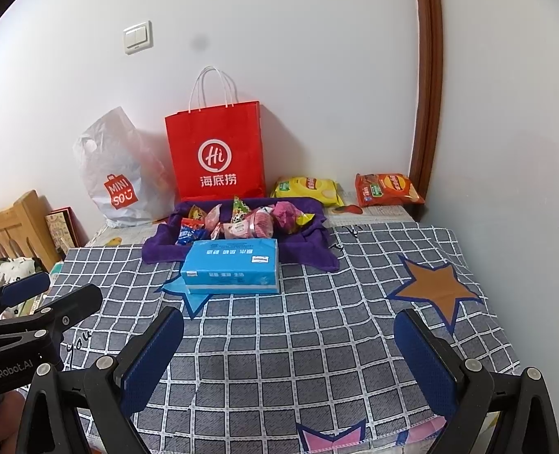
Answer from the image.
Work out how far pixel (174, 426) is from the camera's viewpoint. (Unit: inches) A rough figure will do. 8 inches
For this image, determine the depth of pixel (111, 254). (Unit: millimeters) 496 millimeters
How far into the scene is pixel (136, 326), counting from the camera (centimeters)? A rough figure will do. 34 centimeters
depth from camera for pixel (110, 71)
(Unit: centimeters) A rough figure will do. 51 centimeters
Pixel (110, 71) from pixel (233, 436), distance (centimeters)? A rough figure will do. 87 centimeters
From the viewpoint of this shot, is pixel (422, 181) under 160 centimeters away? Yes
